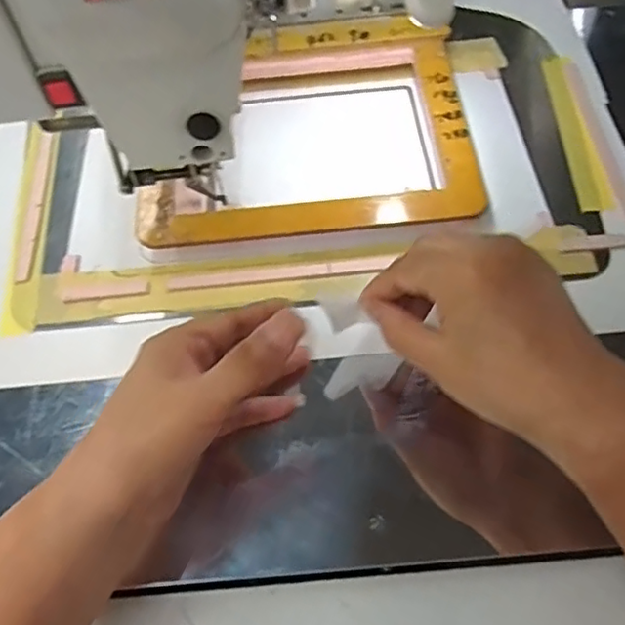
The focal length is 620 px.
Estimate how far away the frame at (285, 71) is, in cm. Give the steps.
Edge pixels: (137, 198), (479, 163)
Physical size ≈ 25.5 cm
Size in the image = √((479 − 137)² + (198 − 163)²) = 344 px
Distance from the camera = focal length × physical size / size in the image = 620 × 25.5 / 344 = 46.0 cm
